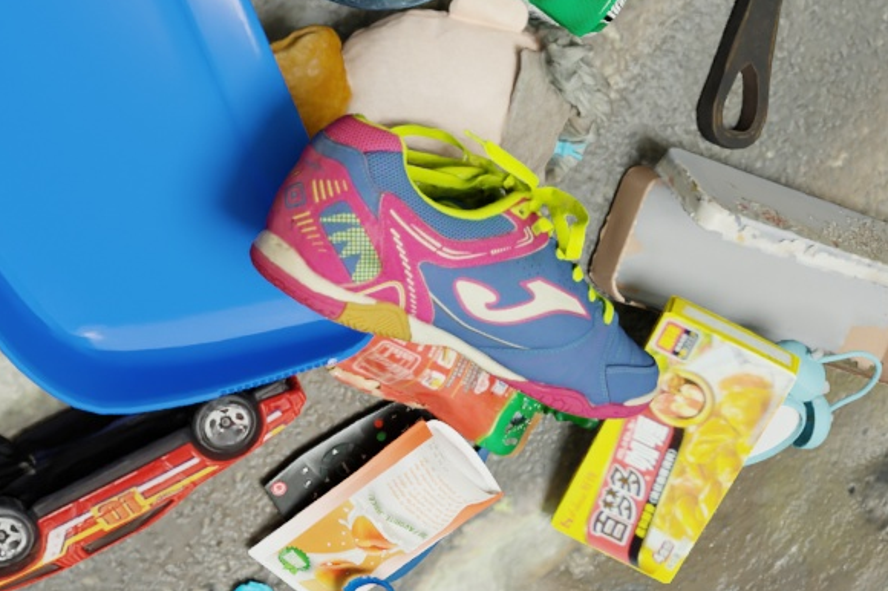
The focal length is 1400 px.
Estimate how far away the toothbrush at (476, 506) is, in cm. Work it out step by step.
Edges: (469, 447), (393, 580)
True size parallel to the image plane ≈ 8.3 cm
Size in pixels = √((469 − 393)² + (580 − 447)²) = 153 px
Depth = focal length × true size / size in pixels = 1400 × 8.3 / 153 = 75.9 cm
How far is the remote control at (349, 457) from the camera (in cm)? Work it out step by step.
Edges: (271, 501), (406, 405)
True size parallel to the image plane ≈ 8.7 cm
Size in pixels = √((406 − 271)² + (501 − 405)²) = 166 px
Depth = focal length × true size / size in pixels = 1400 × 8.7 / 166 = 73.4 cm
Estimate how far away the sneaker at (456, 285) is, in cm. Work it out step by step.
Edges: (268, 213), (657, 368)
True size parallel to the image plane ≈ 18.6 cm
Size in pixels = √((657 − 268)² + (368 − 213)²) = 419 px
Depth = focal length × true size / size in pixels = 1400 × 18.6 / 419 = 62.1 cm
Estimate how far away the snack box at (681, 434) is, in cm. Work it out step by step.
Edges: (743, 326), (616, 559)
True size parallel to the image plane ≈ 14.2 cm
Size in pixels = √((743 − 616)² + (559 − 326)²) = 265 px
Depth = focal length × true size / size in pixels = 1400 × 14.2 / 265 = 75.0 cm
